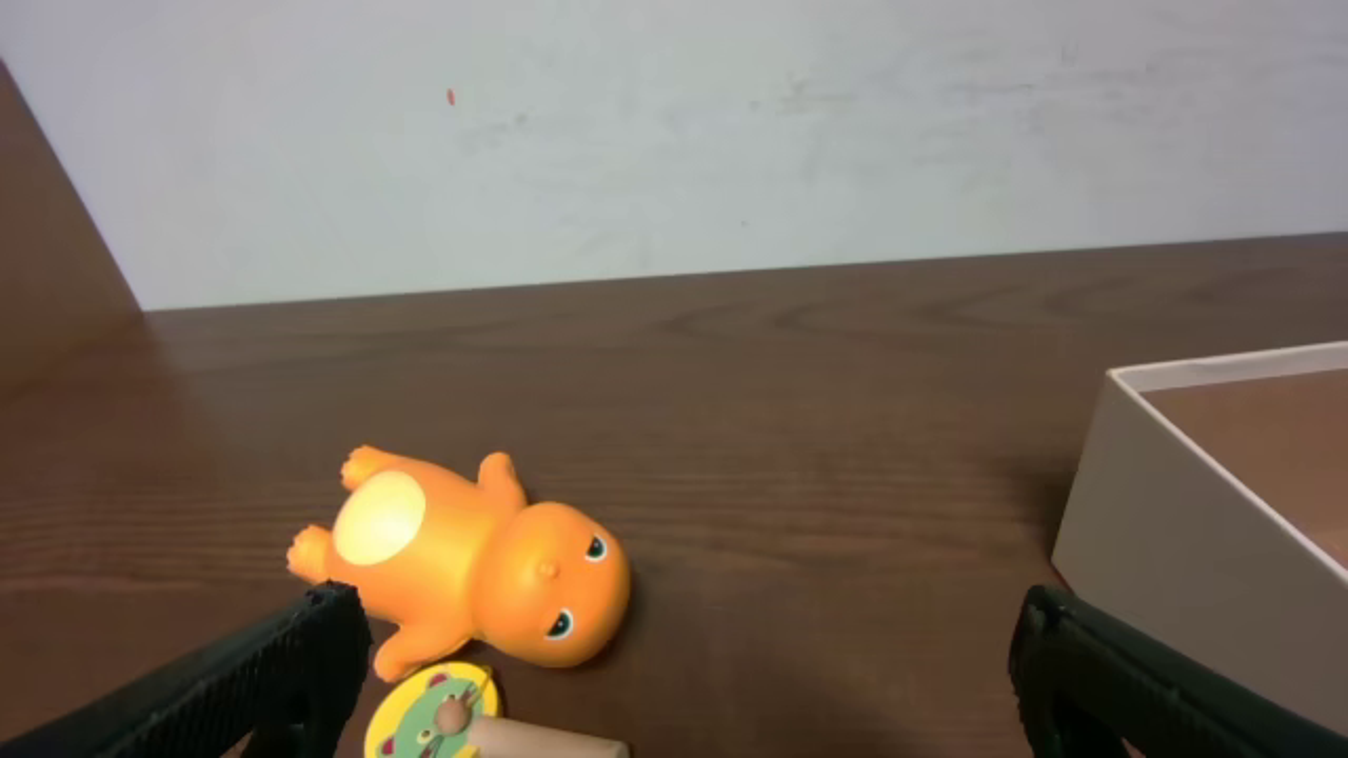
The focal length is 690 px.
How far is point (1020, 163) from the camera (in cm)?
55.2
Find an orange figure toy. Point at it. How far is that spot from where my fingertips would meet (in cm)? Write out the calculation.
Where the fingertips would meet: pixel (672, 622), depth ≈ 9.5 cm
Orange figure toy: pixel (470, 567), depth ≈ 26.4 cm
Forward = object depth - fingertip depth = 26.4 - 9.5 = 16.9 cm
Right of the fingertips ≈ -8.0 cm
Down from the fingertips ≈ 3.8 cm
Distance = √(forward² + right² + down²) = √(16.9² + (-8.0)² + 3.8²) = 19.1 cm
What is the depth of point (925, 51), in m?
0.510
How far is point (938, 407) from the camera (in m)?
0.414
